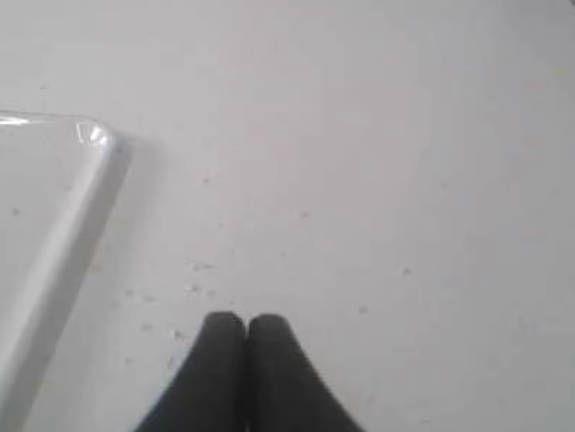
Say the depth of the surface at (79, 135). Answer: 17.7 in.
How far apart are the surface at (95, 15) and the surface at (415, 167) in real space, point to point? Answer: ~12.6 in
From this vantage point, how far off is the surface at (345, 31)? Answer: Looks like 23.6 in.
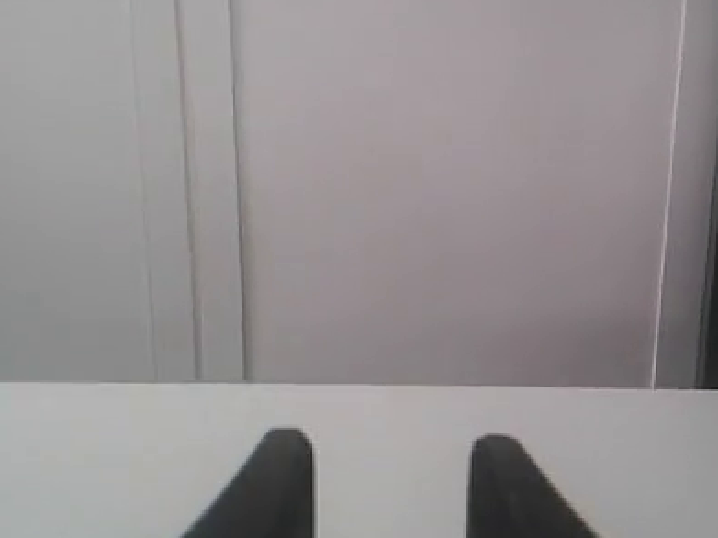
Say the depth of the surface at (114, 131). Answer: 44.0 in.
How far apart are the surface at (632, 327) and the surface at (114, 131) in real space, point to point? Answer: ~27.4 in
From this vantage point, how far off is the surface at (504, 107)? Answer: Looks like 42.9 in.
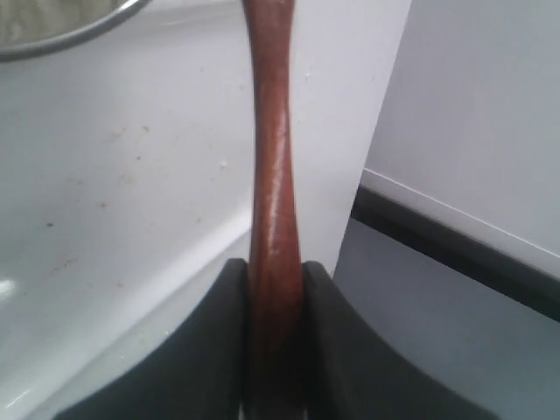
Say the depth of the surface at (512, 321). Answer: 39.7 in.
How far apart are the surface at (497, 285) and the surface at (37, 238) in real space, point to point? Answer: ~43.4 in
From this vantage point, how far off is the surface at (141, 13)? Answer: Looks like 7.6 in.
